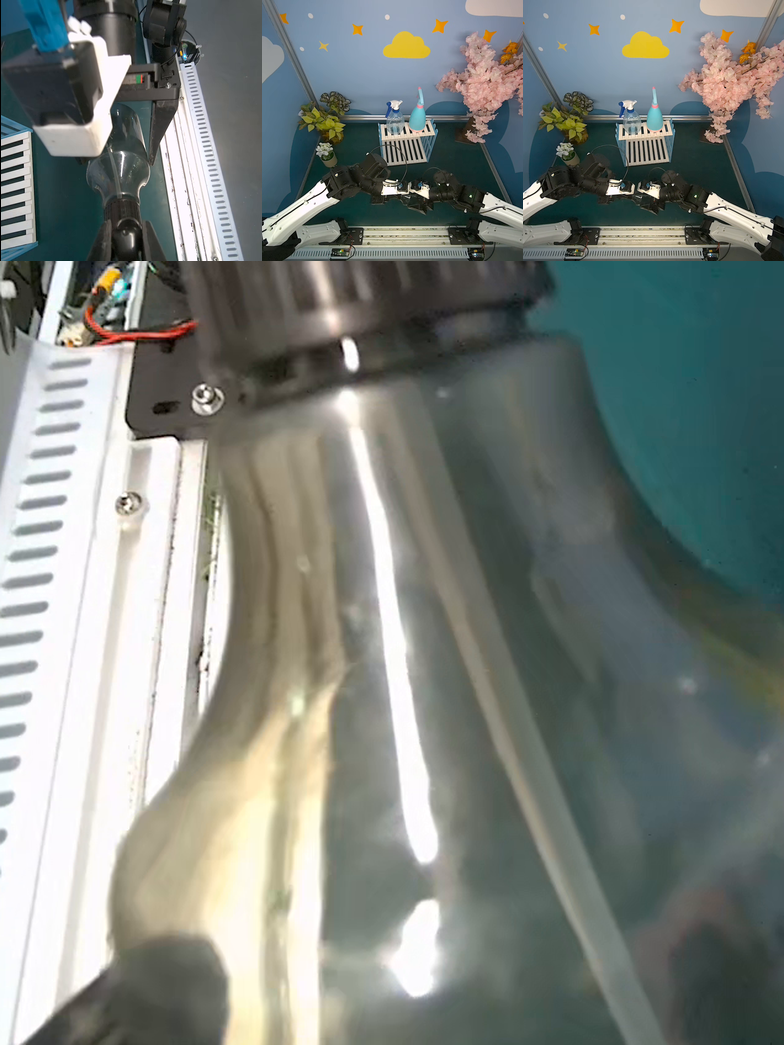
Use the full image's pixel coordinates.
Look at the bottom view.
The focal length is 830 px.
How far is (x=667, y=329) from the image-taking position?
35.4cm

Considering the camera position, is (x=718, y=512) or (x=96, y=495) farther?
(x=96, y=495)

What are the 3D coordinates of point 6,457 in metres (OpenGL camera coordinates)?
(-0.160, 0.081, -0.387)

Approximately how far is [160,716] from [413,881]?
0.272 metres

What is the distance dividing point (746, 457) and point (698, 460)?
0.068ft

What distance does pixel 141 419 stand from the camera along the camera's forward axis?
0.375 metres

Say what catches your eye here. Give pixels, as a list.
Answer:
- dark bottle [533,774]

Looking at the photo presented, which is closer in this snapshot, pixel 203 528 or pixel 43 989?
pixel 43 989

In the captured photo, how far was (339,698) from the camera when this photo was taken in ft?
0.234

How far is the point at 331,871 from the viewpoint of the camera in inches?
2.81

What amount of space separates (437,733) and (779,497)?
299mm

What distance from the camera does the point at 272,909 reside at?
73 millimetres

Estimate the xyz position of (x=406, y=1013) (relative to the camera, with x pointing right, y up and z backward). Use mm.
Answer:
(2, -25, -70)

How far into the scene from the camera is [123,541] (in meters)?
0.360

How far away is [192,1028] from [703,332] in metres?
0.358

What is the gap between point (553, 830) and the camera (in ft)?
0.220

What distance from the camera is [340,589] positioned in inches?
2.76

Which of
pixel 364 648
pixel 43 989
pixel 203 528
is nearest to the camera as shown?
pixel 364 648
